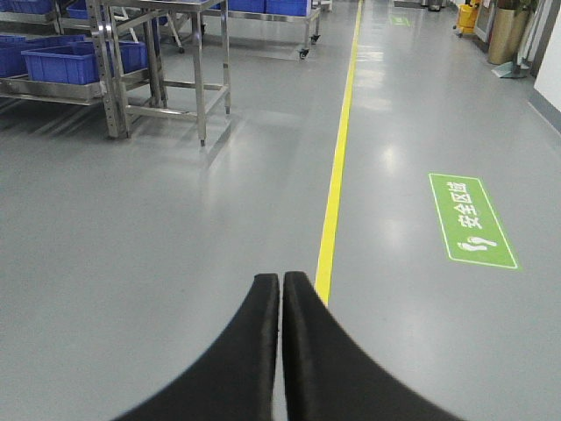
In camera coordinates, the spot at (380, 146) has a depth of 256.6 centimeters.
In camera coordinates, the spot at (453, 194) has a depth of 208.2 centimeters.
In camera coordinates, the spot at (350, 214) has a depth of 189.3 centimeters.
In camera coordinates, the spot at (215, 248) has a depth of 174.5 centimeters.
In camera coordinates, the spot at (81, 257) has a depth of 167.3 centimeters.
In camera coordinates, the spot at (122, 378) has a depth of 122.9 centimeters.
